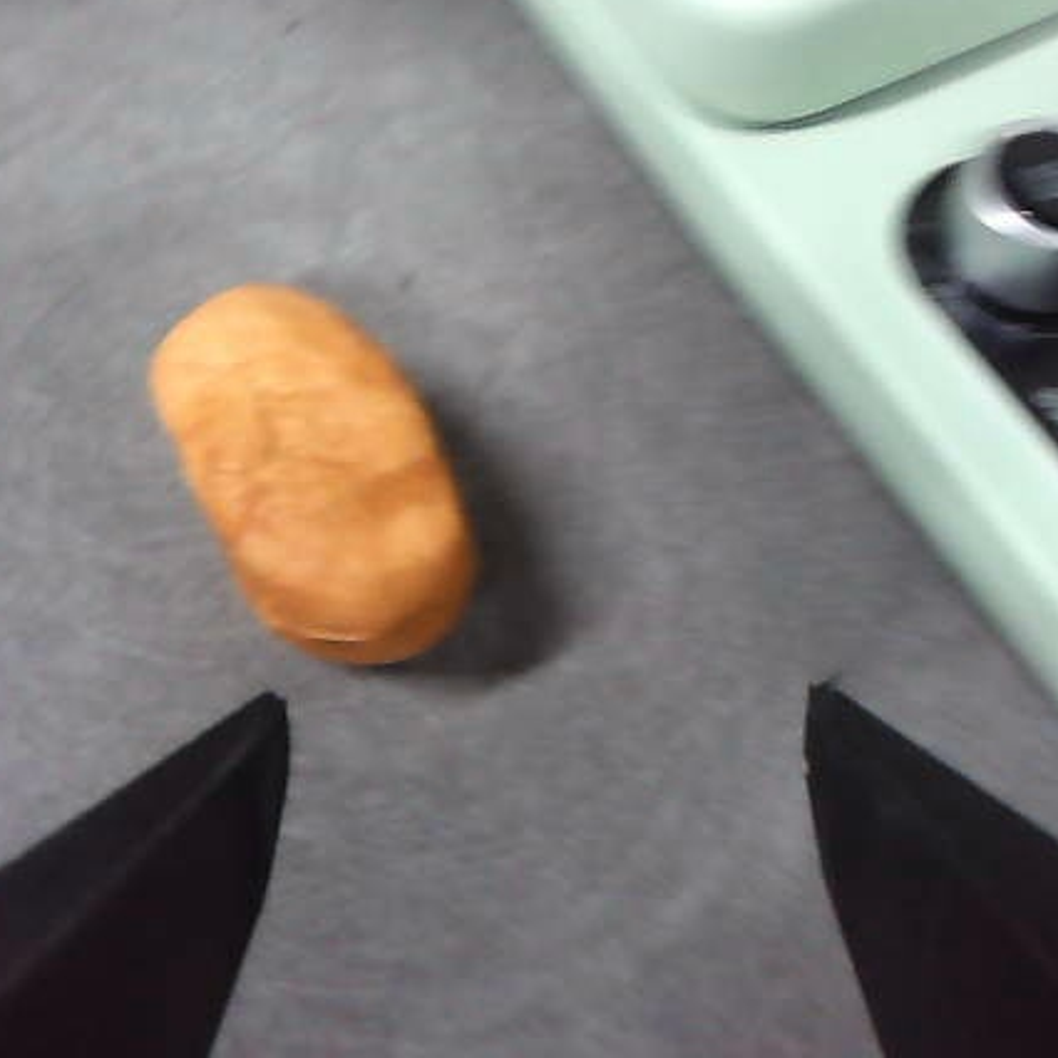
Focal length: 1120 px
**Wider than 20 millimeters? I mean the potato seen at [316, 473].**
Yes.

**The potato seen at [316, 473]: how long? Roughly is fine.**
9 centimeters.

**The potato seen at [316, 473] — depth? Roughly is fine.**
22 centimeters.

